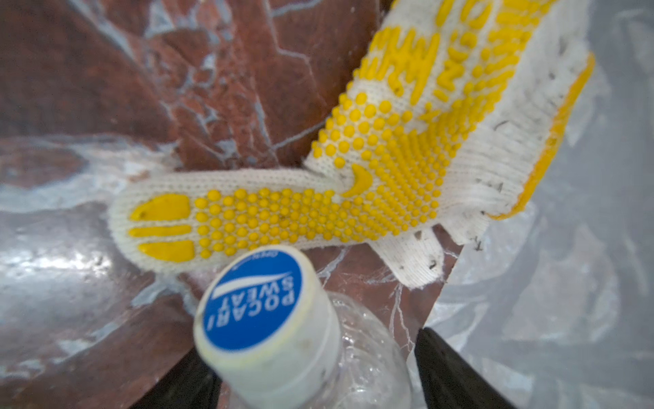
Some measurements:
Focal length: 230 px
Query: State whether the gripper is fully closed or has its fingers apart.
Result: Fingers apart, around a bottle
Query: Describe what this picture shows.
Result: A clear bottle with a white and blue Pocari Sweat cap sits between dark gripper fingers, beside a white glove with yellow dots on a reddish-brown marbled surface.
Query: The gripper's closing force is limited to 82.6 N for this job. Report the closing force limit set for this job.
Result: The closing force limit is 82.6 N.
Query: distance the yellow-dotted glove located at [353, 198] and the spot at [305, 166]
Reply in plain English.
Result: Roughly 1.9 centimetres in a straight line.
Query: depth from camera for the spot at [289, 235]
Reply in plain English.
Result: I'd say 8.2 centimetres.
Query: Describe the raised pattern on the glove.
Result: Yellow dots
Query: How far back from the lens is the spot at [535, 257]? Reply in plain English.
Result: It's 17.2 centimetres away.
